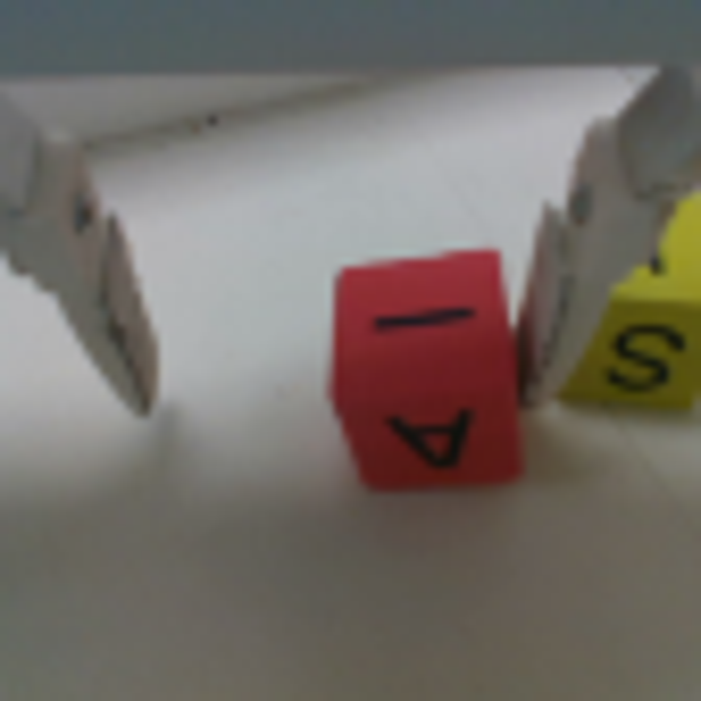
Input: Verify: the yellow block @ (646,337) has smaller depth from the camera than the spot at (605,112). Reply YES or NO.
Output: YES.
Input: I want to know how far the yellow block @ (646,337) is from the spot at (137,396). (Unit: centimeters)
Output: 10.3 cm.
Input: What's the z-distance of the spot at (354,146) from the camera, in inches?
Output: 9.5 in.
